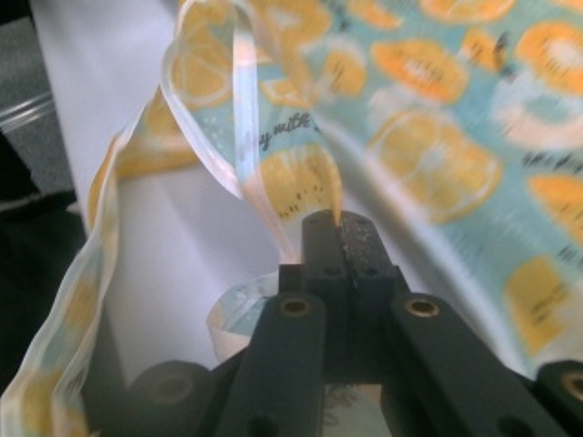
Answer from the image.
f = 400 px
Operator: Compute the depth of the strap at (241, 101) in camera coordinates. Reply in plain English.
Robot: From where the picture was taken, the strap at (241, 101) is about 15.6 centimeters away.
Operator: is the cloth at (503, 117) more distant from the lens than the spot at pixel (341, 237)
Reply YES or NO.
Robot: YES.
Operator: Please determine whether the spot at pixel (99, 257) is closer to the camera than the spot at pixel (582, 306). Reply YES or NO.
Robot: NO.
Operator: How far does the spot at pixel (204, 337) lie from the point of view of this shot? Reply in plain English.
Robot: From the look of it, the spot at pixel (204, 337) is 14.7 centimeters from the camera.
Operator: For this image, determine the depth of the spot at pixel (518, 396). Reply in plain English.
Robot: The distance from the camera to the spot at pixel (518, 396) is 5.0 centimeters.
